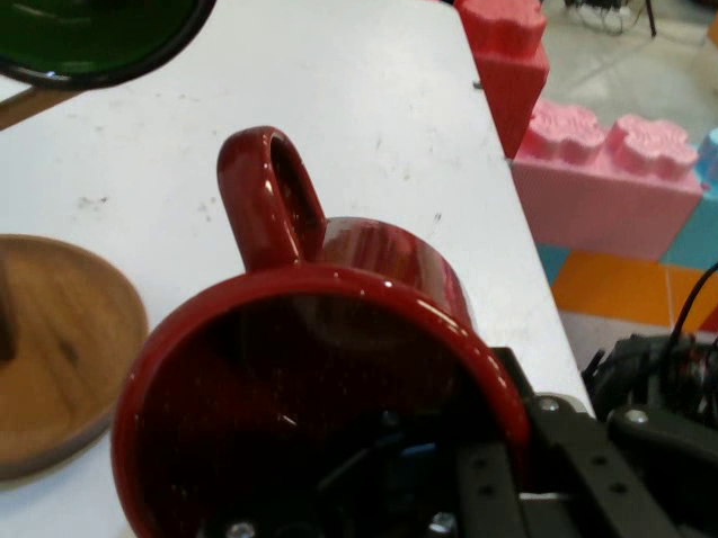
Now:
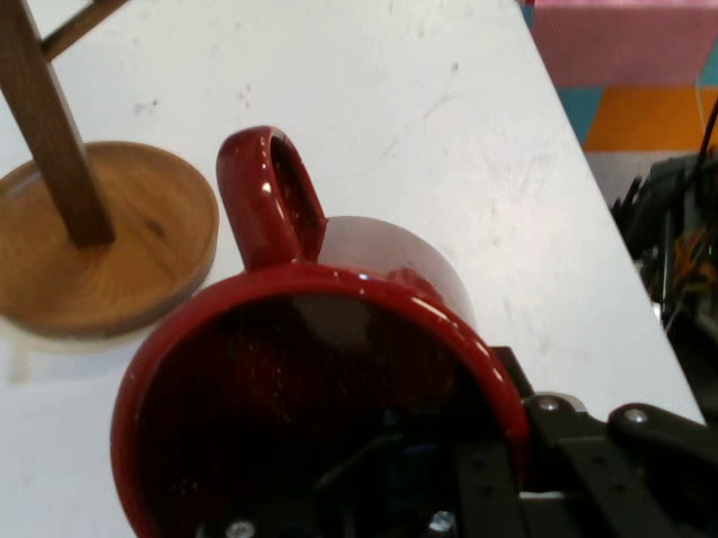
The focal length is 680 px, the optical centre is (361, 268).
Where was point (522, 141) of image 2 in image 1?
[501, 308]
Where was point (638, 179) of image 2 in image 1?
[601, 352]
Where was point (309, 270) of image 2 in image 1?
moved
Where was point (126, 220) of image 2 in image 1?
[35, 334]
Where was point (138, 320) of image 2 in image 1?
[16, 467]
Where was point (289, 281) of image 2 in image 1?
moved
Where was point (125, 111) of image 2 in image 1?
[69, 205]
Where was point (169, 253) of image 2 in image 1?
[76, 385]
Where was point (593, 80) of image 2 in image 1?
[561, 241]
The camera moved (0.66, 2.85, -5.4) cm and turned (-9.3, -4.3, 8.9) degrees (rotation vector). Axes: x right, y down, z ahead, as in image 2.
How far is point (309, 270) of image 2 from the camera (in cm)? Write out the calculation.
Same point in image 1: it moved, so can't triangulate
Depth ≈ 13.5 cm
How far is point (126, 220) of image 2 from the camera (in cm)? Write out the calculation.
Same point in image 1: (35, 334)
Lens distortion: small
With the camera's turn undone = (35, 334) rotated by (9.3, 4.3, -8.9) degrees = (103, 267)
Parallax in y = 267 − 220 = 47 px
Pixels from centre = 267 − 268 = -1 px
Depth = (focal length × move down − pixels from centre × move ahead) / parallax = (680 × 2.85 − (-1) × (-5.4)) / 47 = (1938 − 5.4) / 47 = 1932.6 / 47 = 41.1 cm
